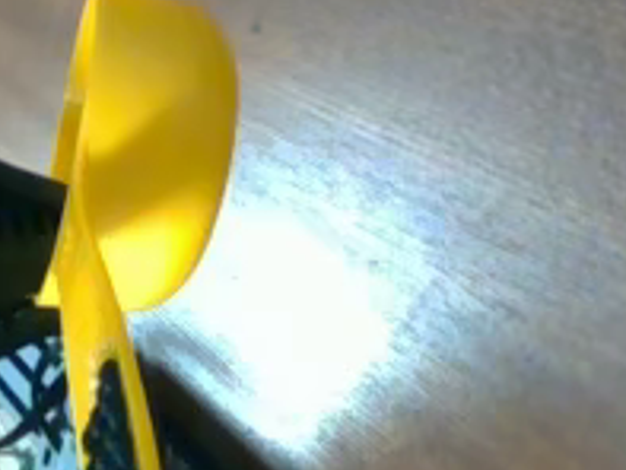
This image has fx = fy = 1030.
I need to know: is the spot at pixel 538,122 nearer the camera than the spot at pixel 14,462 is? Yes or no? yes
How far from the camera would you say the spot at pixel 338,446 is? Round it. The spot at pixel 338,446 sits about 15 inches away.
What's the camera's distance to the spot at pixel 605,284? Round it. I'd estimate 12 inches.
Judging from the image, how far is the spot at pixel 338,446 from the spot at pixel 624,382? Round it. 4 inches or so.
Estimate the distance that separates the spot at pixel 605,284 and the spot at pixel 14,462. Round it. Close to 12 inches.
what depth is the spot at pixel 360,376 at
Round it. Somewhere near 15 inches.
